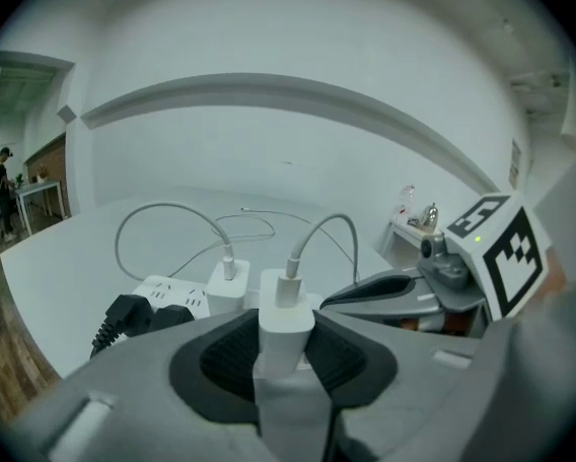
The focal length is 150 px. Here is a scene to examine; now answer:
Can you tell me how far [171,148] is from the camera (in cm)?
93.5

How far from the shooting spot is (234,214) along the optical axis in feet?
1.688

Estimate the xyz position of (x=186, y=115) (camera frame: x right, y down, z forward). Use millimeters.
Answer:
(-745, -875, 856)

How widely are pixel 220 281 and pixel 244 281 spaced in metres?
0.018

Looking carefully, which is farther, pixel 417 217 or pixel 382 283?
pixel 417 217

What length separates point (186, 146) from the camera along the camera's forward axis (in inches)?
36.80

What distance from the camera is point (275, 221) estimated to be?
521 millimetres

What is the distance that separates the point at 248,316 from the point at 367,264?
349 mm

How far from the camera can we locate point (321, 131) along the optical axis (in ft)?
2.968

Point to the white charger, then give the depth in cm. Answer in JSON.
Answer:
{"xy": [284, 307], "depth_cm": 8.7}

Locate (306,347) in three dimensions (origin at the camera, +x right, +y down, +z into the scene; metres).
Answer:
(0.013, 0.079, 0.088)

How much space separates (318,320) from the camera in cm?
8.2

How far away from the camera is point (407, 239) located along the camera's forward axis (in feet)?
2.924

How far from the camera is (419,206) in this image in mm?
1032

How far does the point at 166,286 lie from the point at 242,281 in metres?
0.108

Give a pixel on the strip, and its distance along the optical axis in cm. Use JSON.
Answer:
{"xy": [167, 290], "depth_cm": 13.1}

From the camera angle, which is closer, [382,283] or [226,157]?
[382,283]

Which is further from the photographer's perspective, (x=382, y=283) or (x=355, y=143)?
(x=355, y=143)

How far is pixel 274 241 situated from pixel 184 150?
1128 mm
